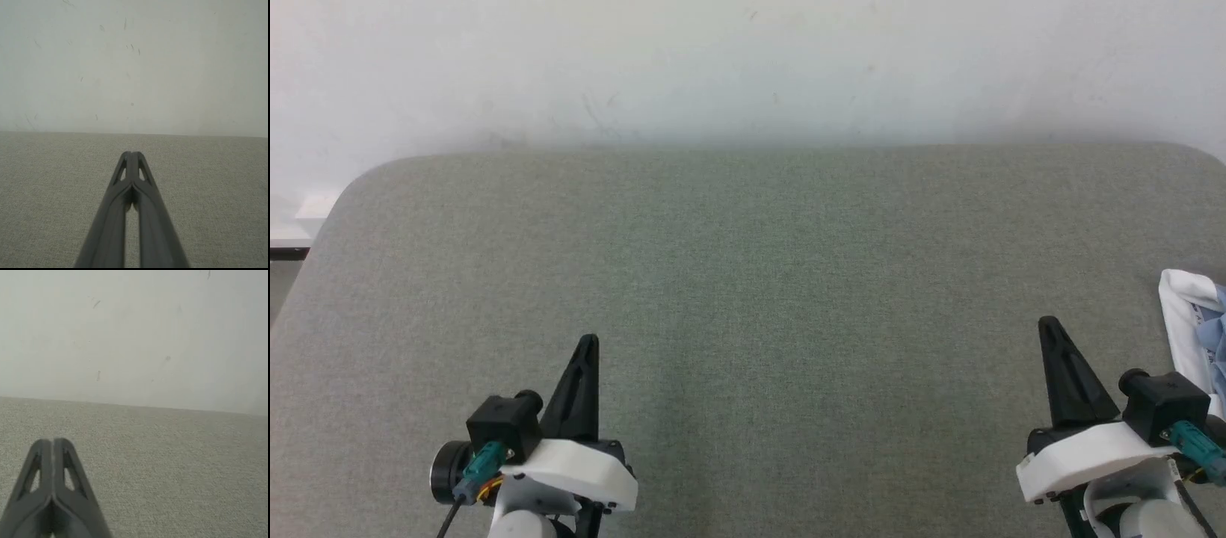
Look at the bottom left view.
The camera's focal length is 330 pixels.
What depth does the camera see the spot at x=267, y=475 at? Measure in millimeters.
Looks like 368 mm.
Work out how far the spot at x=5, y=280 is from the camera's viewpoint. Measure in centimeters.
48.3 cm from the camera.
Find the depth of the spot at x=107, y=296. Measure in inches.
21.3 in.
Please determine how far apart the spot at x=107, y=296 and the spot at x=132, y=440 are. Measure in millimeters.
Roughly 277 mm.
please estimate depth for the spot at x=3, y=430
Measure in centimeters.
Maybe 34.5 cm.
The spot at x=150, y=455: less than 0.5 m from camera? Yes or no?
Yes.
